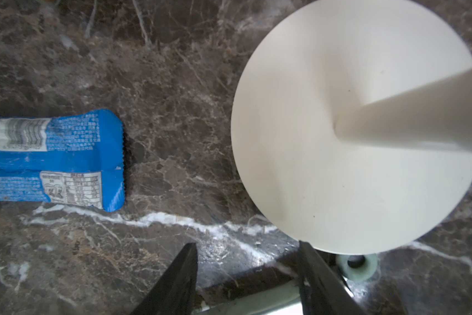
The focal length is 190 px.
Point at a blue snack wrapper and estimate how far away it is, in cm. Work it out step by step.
Pixel: (69, 161)
Endpoints: (54, 118), (54, 202)
Size in pixels = 202 − 118 = 84 px
Real size ≈ 5.4 cm
Distance = focal length × real size ÷ size in pixels = 190 × 5.4 ÷ 84 = 12.2 cm
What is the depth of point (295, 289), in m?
0.114
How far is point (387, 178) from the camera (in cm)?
10.9
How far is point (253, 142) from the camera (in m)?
0.114
